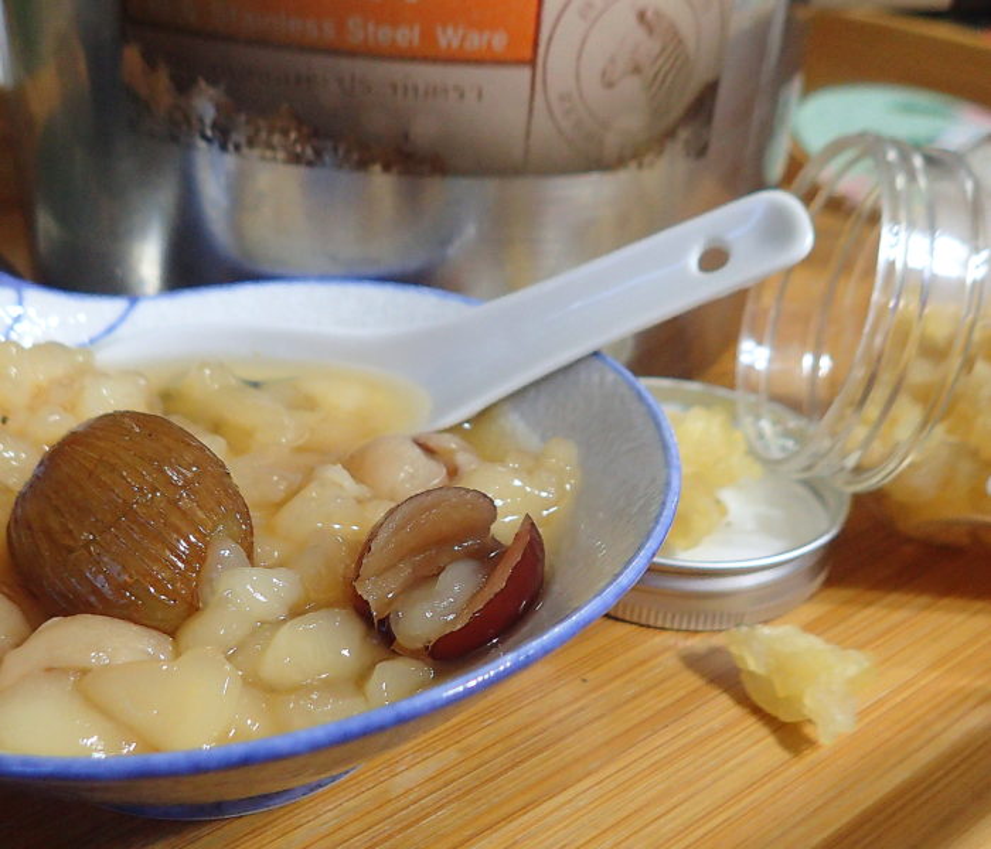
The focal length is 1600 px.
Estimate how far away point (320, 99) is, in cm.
24.9
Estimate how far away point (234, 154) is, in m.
0.259
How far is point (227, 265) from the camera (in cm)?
27.5
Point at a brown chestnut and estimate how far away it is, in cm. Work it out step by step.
Location: (123, 521)
Edges: (16, 566), (228, 476)
Span in pixels = sqrt((228 - 16)^2 + (566 - 476)^2) = 230 px
True span ≈ 2.9 cm
Distance from the camera = focal length * true span / span in pixels = 1600 * 2.9 / 230 = 20.2 cm
